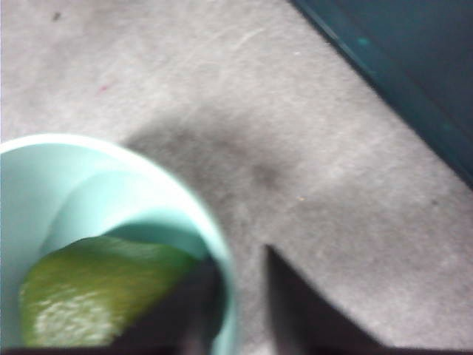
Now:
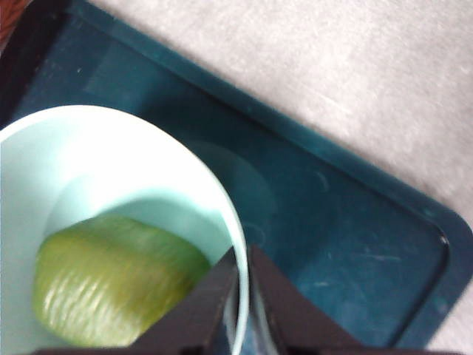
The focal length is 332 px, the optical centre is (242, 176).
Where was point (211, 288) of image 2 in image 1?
on the gripper
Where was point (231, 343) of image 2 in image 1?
moved
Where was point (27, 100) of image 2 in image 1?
out of view
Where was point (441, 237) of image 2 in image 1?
out of view
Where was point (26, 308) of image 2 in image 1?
out of view
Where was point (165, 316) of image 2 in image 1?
on the gripper
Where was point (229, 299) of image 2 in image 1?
on the gripper
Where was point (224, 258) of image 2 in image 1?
on the gripper
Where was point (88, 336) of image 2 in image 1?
out of view
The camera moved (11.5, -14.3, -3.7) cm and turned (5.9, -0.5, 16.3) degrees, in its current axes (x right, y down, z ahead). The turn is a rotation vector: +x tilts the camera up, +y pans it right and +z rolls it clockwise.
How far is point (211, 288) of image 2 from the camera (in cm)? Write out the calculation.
Same point in image 1: it moves with the camera, so can't triangulate
Depth by eye ≈ 9.0 cm
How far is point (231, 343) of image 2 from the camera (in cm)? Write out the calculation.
Same point in image 1: it moved, so can't triangulate
Depth by eye ≈ 10.0 cm
